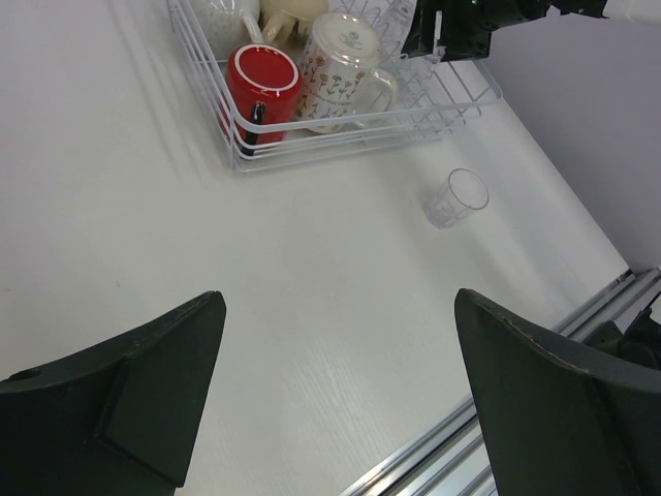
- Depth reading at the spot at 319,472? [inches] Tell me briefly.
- Somewhere near 15.0 inches.
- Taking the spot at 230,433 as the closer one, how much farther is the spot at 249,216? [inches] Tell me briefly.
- Looks like 4.1 inches.
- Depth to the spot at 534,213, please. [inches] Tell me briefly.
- The spot at 534,213 sits about 26.3 inches away.
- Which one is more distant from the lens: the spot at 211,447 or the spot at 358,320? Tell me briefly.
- The spot at 358,320 is farther.
